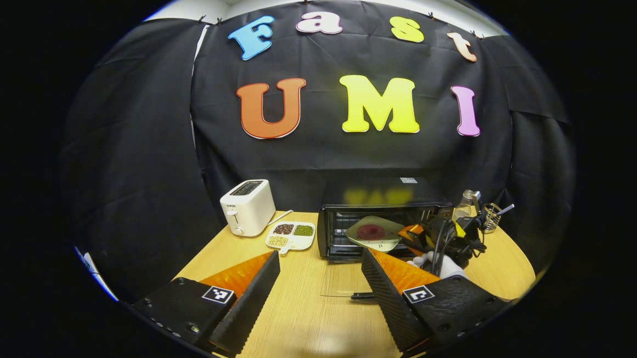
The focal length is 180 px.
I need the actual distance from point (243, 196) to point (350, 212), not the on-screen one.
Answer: approx 13.0 inches
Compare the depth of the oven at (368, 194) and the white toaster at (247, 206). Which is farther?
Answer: Looks like the white toaster.
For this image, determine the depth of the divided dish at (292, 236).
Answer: The depth is 20.8 inches.
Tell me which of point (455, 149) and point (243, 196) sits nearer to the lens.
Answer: Point (243, 196) sits closer.
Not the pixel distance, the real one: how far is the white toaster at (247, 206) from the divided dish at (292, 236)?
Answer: Around 6.9 inches, point to point.
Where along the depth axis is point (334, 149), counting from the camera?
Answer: Estimated at 27.8 inches.
